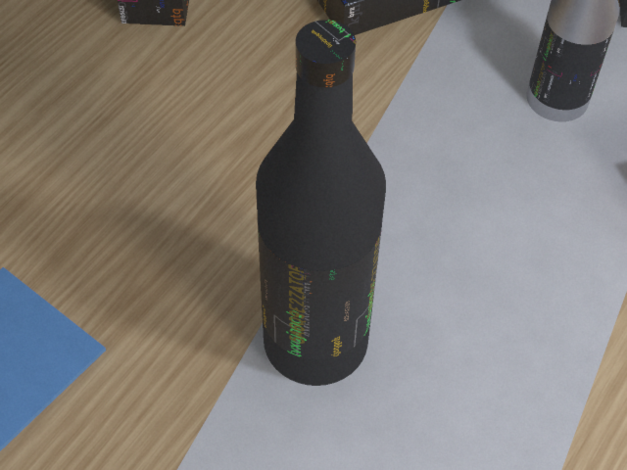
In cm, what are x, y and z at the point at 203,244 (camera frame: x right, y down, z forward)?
(-8.5, 0.7, 82.3)

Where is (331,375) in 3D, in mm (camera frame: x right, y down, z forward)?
(13, 98, 747)

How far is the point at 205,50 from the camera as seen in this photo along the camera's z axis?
93.9 cm

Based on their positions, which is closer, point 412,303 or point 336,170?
point 336,170

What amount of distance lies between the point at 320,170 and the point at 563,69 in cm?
34.5

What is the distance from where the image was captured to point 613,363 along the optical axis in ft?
2.526

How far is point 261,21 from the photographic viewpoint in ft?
3.152

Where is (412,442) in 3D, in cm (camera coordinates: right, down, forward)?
(6.8, 14.2, 73.3)

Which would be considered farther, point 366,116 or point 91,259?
point 366,116

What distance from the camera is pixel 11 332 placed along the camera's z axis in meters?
0.772

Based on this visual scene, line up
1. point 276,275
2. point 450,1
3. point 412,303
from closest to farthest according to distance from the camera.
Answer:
point 276,275
point 412,303
point 450,1

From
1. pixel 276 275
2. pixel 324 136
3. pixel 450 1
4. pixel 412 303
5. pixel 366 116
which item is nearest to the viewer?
pixel 324 136

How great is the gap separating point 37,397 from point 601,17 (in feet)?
1.627

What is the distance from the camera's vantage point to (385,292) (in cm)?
80.1

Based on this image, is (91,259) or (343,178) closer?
(343,178)

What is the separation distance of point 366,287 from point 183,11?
38.0cm

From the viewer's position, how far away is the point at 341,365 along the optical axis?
29.14 inches

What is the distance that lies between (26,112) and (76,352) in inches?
9.41

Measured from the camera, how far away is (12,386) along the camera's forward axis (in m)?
0.748

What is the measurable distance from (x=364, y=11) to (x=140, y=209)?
0.266 m

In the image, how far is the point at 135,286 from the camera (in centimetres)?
80.1

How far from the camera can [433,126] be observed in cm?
89.3

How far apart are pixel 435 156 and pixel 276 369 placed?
9.16 inches
